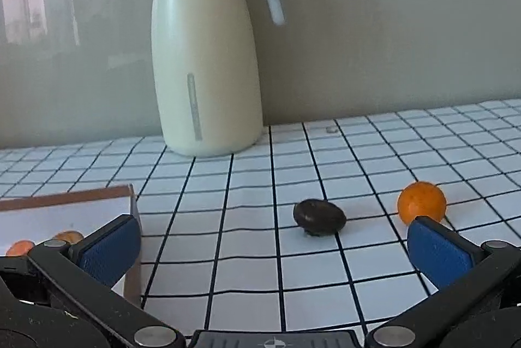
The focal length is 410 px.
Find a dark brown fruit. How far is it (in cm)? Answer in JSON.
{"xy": [319, 217], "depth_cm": 30.5}
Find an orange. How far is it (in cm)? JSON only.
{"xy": [422, 198], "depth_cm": 29.6}
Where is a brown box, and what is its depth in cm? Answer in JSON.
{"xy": [10, 220], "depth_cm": 29.7}
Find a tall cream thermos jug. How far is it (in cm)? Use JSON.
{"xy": [207, 84], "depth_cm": 46.3}
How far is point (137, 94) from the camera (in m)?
0.590
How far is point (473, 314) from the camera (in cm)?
7.0
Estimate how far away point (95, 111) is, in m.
0.594
